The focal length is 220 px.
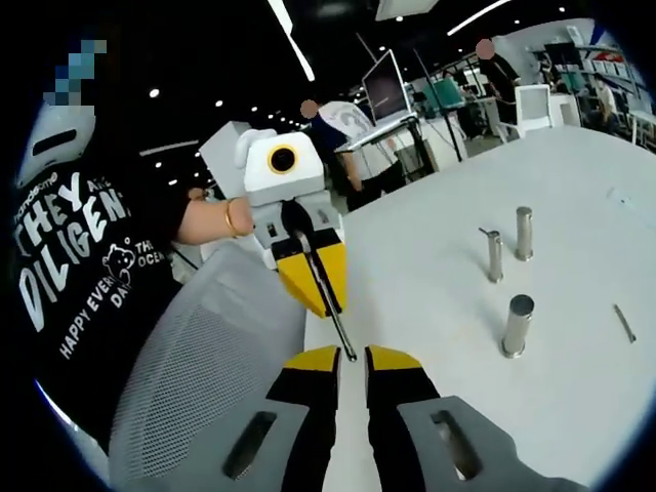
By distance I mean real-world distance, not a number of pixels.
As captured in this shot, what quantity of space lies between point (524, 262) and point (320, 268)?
0.801ft

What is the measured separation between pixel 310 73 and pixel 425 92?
3267mm

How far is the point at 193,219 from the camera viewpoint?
0.31m

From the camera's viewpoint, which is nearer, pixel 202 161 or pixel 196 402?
pixel 196 402

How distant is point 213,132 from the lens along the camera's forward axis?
371.9cm

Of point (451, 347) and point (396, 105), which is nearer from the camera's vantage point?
point (451, 347)

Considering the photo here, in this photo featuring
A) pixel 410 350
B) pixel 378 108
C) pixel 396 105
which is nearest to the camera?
pixel 410 350

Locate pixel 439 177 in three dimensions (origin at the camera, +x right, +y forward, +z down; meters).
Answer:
(0.264, 0.524, -0.195)

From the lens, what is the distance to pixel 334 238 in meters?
0.16

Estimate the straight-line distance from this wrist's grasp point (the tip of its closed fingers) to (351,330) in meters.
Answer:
0.14

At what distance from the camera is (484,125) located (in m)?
2.96

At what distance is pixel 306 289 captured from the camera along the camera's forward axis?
130 mm

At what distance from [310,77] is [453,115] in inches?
138.03

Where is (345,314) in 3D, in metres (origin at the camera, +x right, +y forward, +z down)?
(0.006, 0.291, 0.088)

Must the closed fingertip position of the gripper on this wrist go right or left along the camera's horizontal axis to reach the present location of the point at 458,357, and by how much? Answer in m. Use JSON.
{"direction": "right", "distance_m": 0.106}

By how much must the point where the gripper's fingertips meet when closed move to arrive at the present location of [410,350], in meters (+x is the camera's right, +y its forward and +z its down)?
(0.067, 0.074, 0.041)

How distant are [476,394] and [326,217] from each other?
20.4 cm

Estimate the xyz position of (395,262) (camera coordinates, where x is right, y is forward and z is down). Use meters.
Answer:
(0.083, 0.331, 0.020)

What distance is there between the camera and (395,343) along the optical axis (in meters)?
0.21

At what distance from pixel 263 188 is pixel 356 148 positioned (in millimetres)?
504

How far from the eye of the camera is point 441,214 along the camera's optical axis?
377mm

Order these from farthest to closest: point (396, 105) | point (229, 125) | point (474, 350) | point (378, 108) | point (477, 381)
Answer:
point (229, 125), point (378, 108), point (396, 105), point (474, 350), point (477, 381)

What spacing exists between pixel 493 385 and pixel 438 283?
0.15 meters

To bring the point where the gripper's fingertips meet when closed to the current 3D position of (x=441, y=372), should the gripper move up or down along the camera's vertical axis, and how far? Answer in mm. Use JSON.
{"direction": "down", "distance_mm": 51}

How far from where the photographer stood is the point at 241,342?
0.25m

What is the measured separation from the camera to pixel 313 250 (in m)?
0.15
